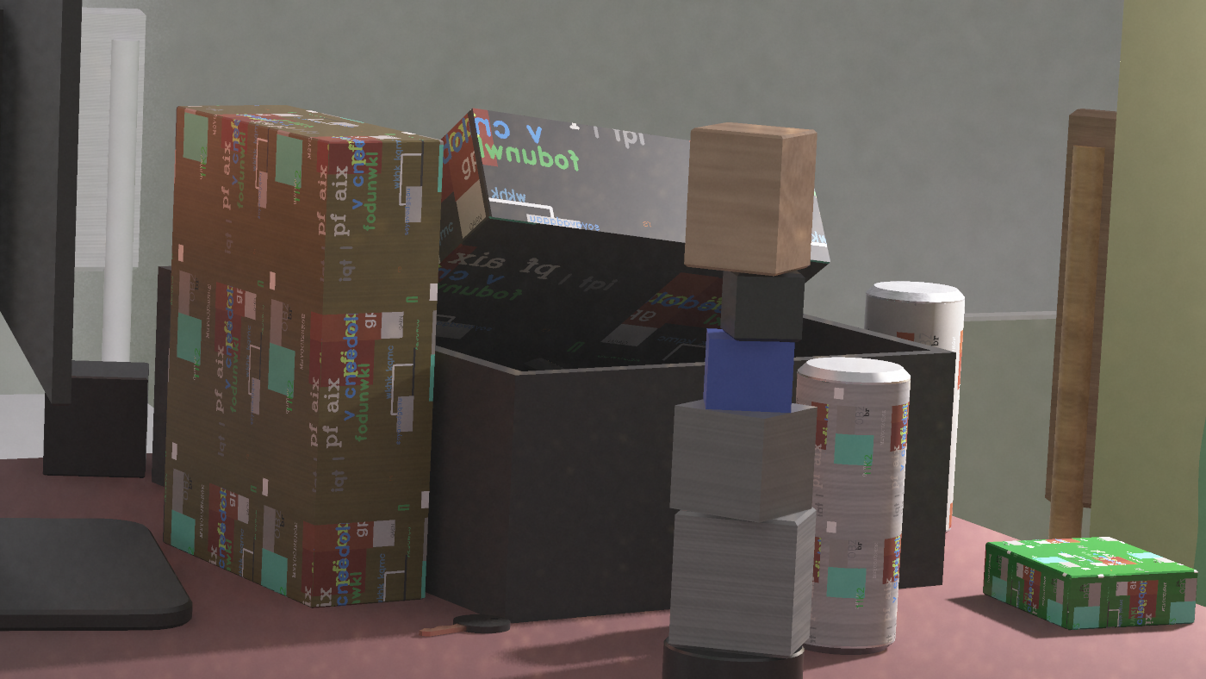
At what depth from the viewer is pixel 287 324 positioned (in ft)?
6.594

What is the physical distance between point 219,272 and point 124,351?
84.42 inches

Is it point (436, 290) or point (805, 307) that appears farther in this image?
point (805, 307)

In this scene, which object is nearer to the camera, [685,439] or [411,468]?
[685,439]

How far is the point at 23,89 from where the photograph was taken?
1.868 m

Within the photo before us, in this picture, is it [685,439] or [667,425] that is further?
[667,425]

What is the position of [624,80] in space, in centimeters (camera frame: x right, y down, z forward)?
(2.4, -29.8, 480.2)

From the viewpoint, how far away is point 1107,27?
4.988 m

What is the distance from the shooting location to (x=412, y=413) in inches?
79.22

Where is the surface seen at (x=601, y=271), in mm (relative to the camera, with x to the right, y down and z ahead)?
(-1, -34, 2128)

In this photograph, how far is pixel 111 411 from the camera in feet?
7.558

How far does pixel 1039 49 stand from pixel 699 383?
2998 mm

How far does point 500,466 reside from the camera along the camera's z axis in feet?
6.508

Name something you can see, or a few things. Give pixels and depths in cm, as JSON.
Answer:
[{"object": "block", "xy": [748, 374], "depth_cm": 163.3}]

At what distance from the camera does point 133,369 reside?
7.650ft

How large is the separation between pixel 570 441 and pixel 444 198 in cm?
17.0

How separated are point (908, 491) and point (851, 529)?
6.60 inches

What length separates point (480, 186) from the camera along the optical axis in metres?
2.064
